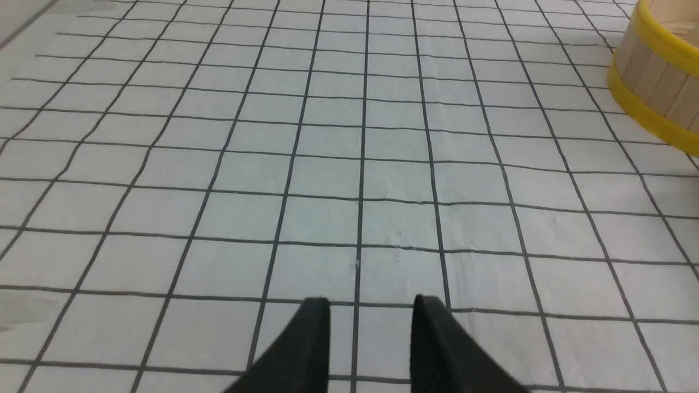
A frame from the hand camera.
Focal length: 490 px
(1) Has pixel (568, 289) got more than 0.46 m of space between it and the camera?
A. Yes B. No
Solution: B
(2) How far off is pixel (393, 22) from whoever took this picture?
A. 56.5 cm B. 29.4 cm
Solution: A
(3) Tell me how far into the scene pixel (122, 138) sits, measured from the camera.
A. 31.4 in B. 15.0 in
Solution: B
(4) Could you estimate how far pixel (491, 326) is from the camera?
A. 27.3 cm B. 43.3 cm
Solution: A
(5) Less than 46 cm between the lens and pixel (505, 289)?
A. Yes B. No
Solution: A
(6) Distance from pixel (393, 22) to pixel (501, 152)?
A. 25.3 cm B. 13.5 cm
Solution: A
